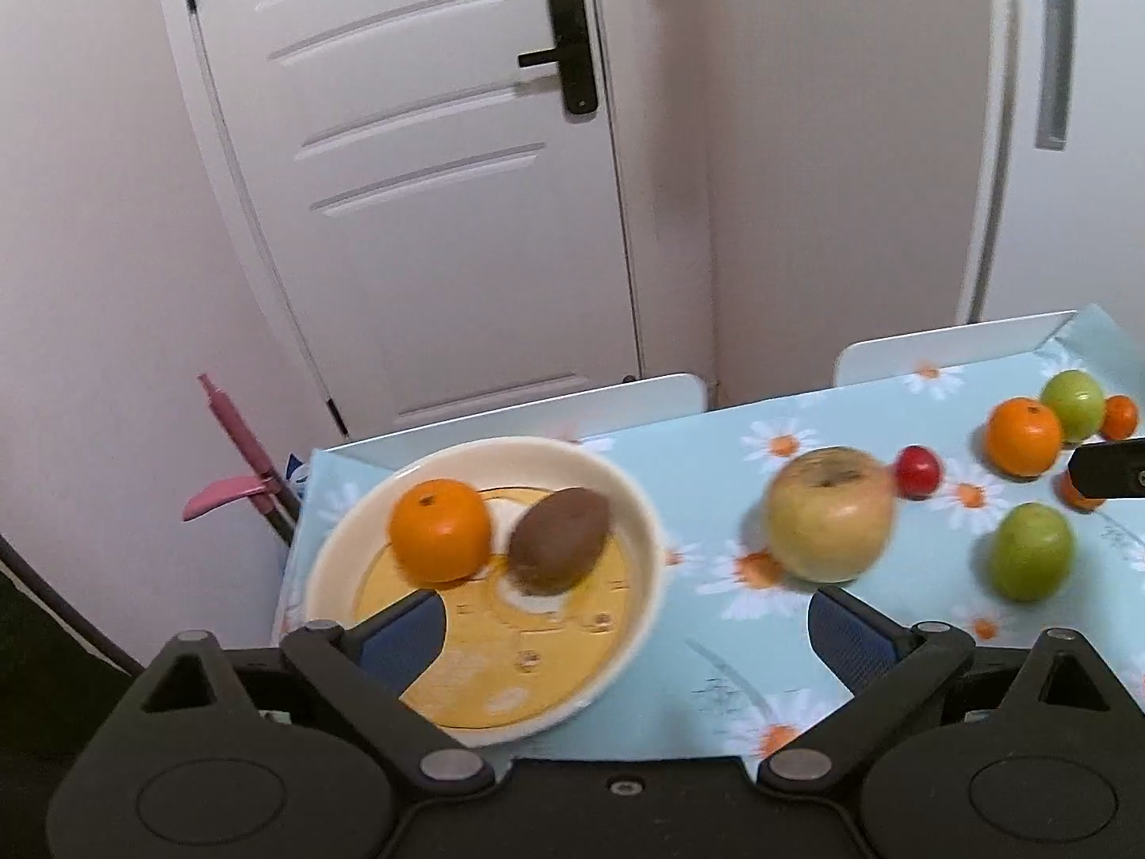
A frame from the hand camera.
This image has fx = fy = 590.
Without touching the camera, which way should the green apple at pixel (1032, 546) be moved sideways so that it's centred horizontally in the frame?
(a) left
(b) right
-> (a)
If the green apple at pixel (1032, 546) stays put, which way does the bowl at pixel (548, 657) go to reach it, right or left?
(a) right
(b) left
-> (a)
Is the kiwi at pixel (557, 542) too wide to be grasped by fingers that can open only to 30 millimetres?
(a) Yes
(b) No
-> (a)
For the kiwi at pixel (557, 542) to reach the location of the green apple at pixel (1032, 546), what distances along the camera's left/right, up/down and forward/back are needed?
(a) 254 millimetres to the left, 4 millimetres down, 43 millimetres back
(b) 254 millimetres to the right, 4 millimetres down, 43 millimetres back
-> (b)
